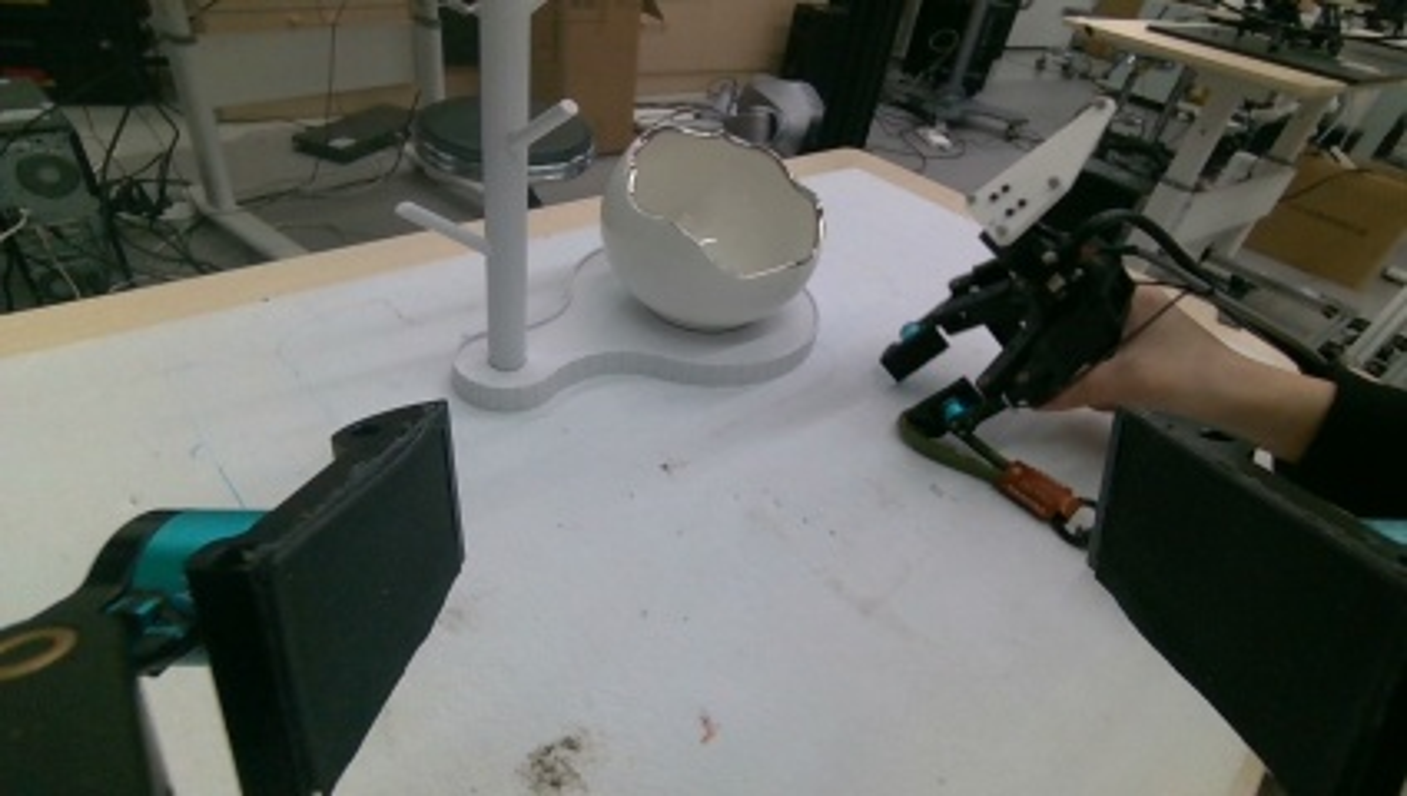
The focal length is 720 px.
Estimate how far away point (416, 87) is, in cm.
203.6
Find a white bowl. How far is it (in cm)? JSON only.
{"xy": [711, 217], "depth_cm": 47.8}
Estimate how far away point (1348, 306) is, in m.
2.226
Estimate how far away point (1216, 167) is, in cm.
203.2
